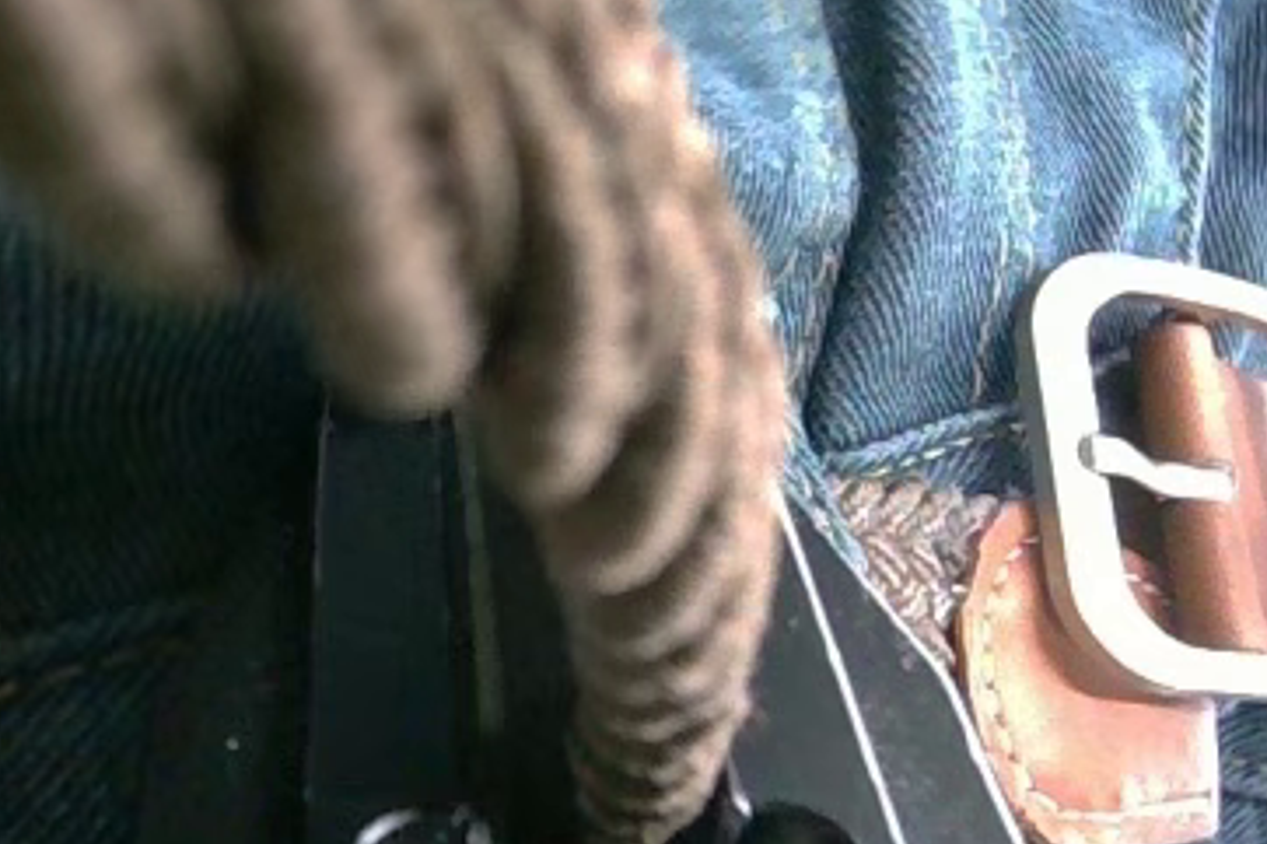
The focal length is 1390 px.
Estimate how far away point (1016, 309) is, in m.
0.11
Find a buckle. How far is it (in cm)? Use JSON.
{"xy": [1083, 464], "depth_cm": 10.7}
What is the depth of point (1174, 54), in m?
0.13
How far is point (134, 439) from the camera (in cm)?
8.0
